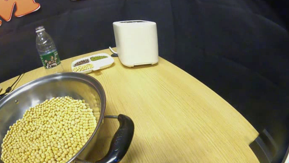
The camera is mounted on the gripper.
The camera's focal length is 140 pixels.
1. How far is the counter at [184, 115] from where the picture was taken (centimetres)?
22.3 cm
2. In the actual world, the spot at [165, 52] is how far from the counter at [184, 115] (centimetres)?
64.5 cm
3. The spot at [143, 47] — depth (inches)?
14.2 in
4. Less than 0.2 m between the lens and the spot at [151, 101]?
Nope
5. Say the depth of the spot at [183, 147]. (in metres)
0.164 m
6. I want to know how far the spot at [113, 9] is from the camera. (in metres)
0.594 m
